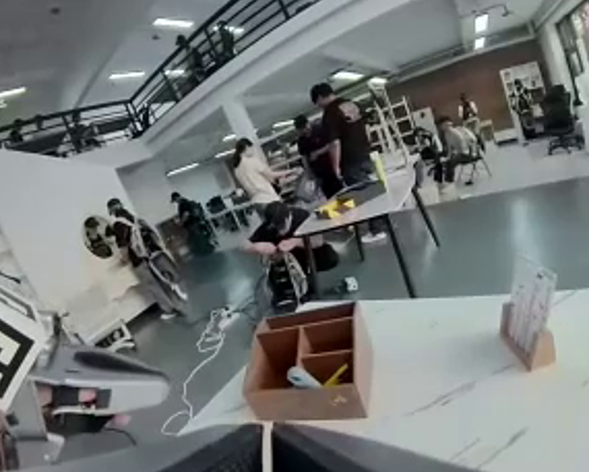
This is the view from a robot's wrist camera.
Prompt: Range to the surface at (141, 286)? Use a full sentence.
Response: From the lens, the surface at (141, 286) is about 3.7 metres away.

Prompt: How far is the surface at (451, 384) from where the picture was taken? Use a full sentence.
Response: Looking through the camera, the surface at (451, 384) is about 0.4 metres away.

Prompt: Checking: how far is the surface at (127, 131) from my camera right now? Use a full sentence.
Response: From where the picture was taken, the surface at (127, 131) is about 5.4 metres away.

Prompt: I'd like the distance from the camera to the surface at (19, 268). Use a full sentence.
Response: The surface at (19, 268) is at a depth of 2.6 metres.

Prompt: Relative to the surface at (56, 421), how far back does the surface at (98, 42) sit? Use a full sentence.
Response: Relative to the surface at (56, 421), the surface at (98, 42) is further back by 4.3 metres.

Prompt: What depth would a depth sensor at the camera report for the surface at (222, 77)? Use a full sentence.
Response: From the viewpoint of this photo, the surface at (222, 77) is 4.3 metres away.

